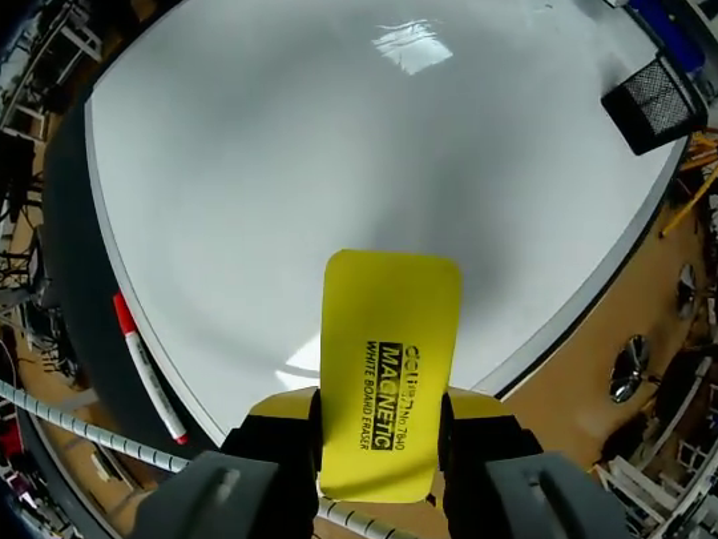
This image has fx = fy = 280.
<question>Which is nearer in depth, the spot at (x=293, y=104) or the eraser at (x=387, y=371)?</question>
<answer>The eraser at (x=387, y=371).</answer>
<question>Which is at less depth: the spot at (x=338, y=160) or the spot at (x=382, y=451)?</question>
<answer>The spot at (x=382, y=451).</answer>
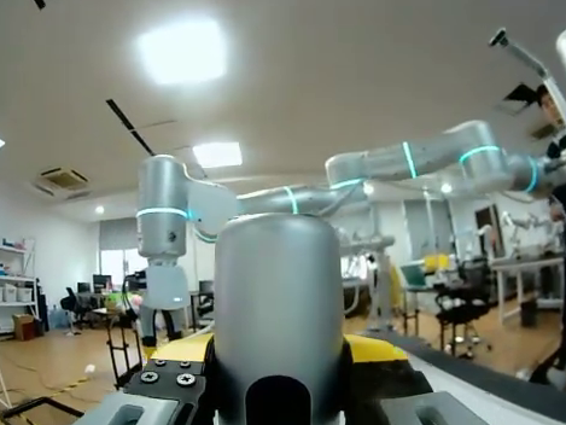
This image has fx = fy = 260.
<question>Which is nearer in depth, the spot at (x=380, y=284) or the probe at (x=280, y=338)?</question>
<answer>The probe at (x=280, y=338).</answer>
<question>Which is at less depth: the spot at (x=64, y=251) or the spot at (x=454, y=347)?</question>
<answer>The spot at (x=454, y=347).</answer>
